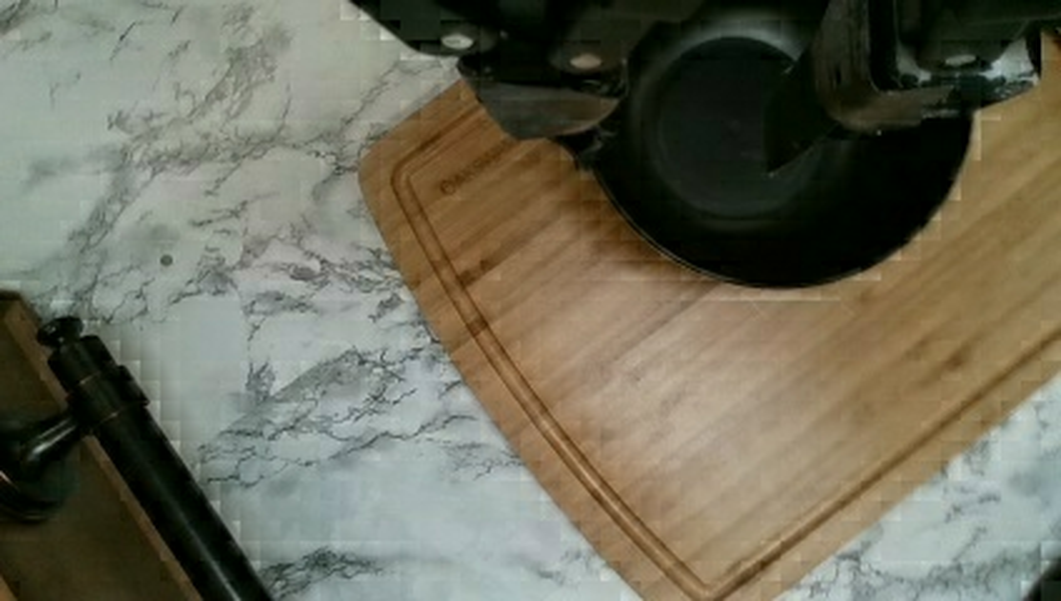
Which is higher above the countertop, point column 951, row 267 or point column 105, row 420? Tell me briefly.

It's point column 105, row 420.

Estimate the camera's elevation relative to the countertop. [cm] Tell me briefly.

It's 39.8cm up.

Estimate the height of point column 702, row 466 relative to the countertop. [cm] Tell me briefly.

Its height is 1.9cm.

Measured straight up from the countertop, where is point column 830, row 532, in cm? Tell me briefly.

It's 1.8cm up.

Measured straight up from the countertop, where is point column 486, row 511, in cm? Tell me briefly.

It's 0.0cm up.

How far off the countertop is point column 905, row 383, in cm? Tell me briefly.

Its height is 1.9cm.

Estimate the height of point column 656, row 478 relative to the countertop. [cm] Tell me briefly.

Its height is 1.9cm.

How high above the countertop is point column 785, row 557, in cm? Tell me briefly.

Its height is 1.8cm.

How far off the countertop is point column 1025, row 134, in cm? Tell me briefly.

It's 1.9cm up.

